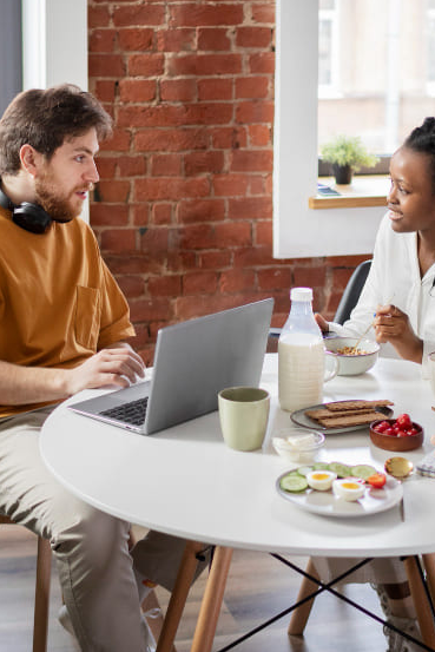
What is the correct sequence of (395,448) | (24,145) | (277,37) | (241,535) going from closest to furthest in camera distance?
1. (241,535)
2. (395,448)
3. (24,145)
4. (277,37)

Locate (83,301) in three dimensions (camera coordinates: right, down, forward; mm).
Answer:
(-290, -54, 2567)

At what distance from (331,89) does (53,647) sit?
8.09 feet

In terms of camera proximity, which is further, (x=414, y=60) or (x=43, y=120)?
(x=414, y=60)

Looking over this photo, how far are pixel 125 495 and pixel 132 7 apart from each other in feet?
8.26

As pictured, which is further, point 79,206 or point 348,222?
point 348,222

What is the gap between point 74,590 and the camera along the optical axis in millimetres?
2054

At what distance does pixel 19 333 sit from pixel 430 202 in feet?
3.08

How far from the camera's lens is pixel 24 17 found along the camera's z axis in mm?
4080

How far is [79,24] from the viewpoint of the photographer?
3813mm

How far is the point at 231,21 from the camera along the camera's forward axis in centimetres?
397

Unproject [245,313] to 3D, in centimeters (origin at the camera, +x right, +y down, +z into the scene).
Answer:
(5, -2, 204)

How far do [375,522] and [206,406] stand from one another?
51 cm

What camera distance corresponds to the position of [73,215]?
2504mm

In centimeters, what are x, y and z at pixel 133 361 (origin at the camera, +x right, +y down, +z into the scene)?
(-16, 7, 226)

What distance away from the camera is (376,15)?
4.33 m

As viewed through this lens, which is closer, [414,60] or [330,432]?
[330,432]

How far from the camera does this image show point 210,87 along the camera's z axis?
3.99 meters

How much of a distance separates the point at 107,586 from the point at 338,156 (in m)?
2.48

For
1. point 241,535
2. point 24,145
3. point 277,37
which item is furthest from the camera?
point 277,37

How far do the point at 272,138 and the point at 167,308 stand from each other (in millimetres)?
696

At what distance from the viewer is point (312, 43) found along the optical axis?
3942 mm

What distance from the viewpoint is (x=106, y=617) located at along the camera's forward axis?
2.05 m
